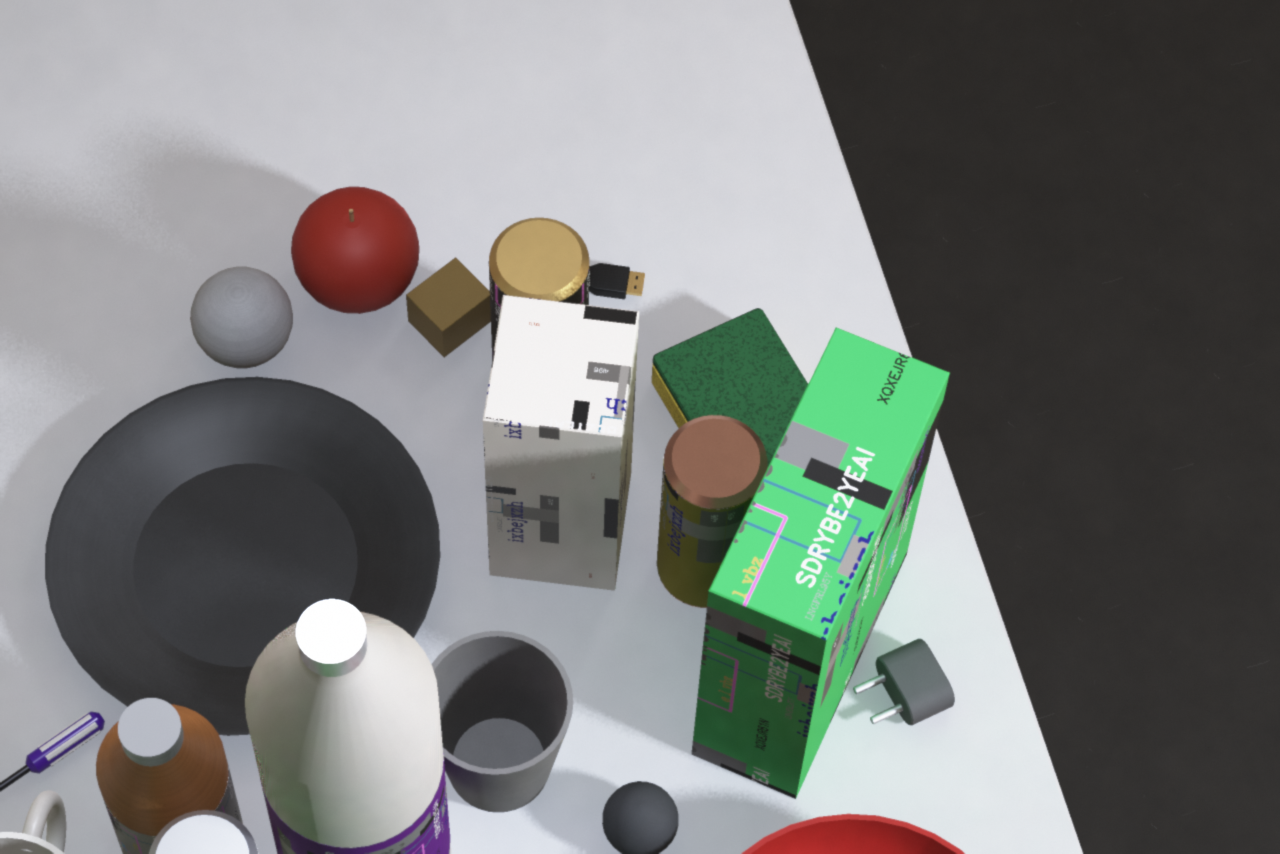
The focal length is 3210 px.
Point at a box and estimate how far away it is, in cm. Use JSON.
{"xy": [814, 561], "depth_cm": 152.1}
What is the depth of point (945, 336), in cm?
259.7
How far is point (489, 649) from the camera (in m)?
1.648
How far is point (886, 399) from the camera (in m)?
1.560
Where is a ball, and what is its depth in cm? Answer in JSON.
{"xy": [640, 818], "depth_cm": 164.7}
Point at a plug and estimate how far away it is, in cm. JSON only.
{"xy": [615, 281], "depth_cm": 182.4}
